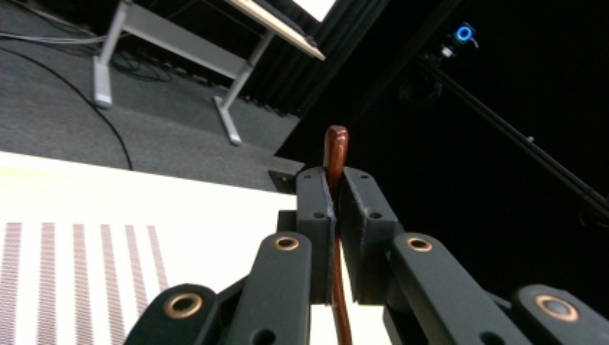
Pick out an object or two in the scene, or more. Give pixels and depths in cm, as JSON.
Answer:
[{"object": "handle", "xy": [333, 144], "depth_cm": 10.6}]

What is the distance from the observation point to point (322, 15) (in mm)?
1969

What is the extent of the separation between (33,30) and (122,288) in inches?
75.28

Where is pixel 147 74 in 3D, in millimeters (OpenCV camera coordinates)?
(-980, -615, 1930)

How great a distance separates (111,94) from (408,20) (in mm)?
1497

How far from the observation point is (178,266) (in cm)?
33.1

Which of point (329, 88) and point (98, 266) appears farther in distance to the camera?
point (329, 88)

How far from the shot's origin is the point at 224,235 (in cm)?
40.6

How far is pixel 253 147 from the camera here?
209.7 centimetres

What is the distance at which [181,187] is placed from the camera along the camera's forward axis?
42.1 cm

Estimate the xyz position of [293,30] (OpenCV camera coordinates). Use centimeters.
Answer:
(-6.0, -78.7, 172.6)

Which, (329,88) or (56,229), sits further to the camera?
(329,88)

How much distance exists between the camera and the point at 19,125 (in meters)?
1.124

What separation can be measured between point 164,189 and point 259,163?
1588 millimetres

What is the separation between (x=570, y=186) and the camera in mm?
1075

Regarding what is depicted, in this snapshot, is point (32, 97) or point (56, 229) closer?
point (56, 229)

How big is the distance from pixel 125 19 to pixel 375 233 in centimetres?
191.4

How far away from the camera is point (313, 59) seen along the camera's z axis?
8.223 feet
